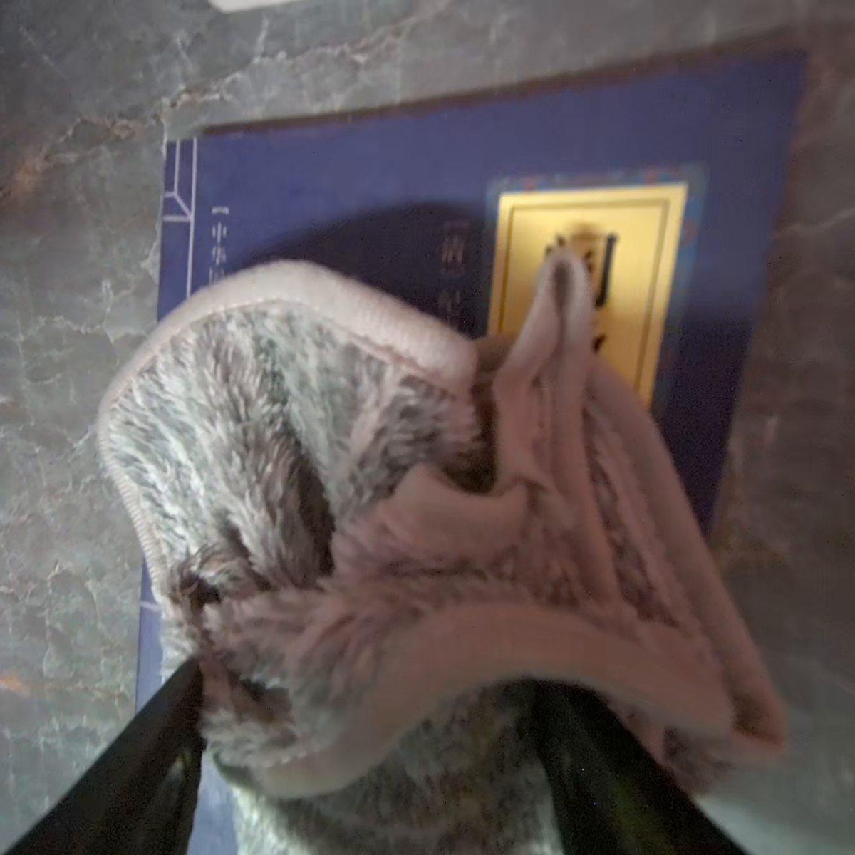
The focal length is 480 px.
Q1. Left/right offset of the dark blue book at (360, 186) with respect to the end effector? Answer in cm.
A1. 0.3 cm left

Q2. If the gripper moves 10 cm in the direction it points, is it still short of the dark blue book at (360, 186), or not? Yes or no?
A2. no

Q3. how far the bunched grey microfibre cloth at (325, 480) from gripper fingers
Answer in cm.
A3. 4.2 cm

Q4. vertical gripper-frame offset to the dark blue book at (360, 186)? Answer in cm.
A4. 8.3 cm up

